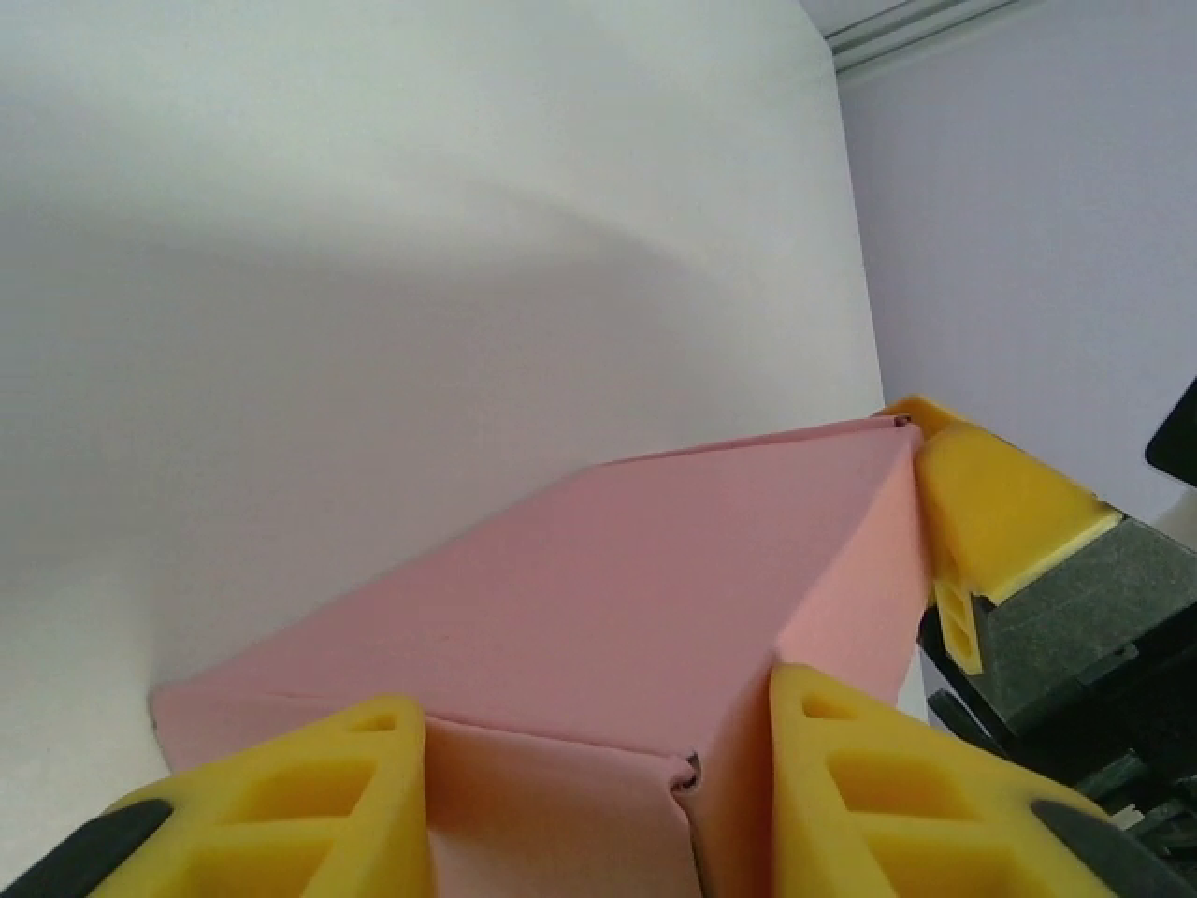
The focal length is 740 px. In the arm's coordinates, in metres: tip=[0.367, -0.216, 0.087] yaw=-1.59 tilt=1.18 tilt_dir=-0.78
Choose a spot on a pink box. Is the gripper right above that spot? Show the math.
Pink box: at (588, 644)
Going straight down, the gripper lands at: (607, 721)
Offset right in the picture ≈ 0.005 m (measured parallel to the ground, though from here the point appears left of the landing spot)
Offset up in the picture ≈ 0.010 m
Picture right, in the arm's axes = (cos(yaw), sin(yaw)) = (cos(-1.59), sin(-1.59)) = (-0.019, -1.000)
Picture up, in the arm's axes = (-sin(yaw), cos(yaw)) = (1.000, -0.019)
Move = offset right * picture right + offset up * picture up = 0.005 * (-0.019, -1.000) + 0.010 * (1.000, -0.019) = (0.010, -0.005) m
Target = tip + move = (0.367, -0.216) + (0.010, -0.005) = (0.377, -0.221) m
Length of the move = sqrt(0.010^2 + (-0.005)^2) = 0.011 m
Lined up (within 0.02 m)? 0.011 < 0.02, so yes
